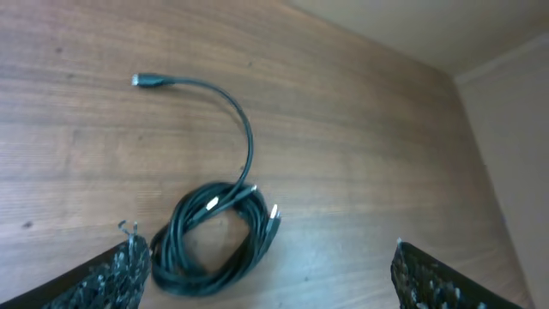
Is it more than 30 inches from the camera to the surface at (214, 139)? No
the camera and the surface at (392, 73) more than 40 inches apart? No
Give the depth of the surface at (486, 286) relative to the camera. I'd estimate 23.2 inches.
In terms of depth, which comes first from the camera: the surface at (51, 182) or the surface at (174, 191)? That's the surface at (51, 182).
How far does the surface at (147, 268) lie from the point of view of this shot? Somewhere near 3.8 inches.
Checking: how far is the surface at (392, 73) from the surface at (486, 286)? I'd say 20.0 inches.
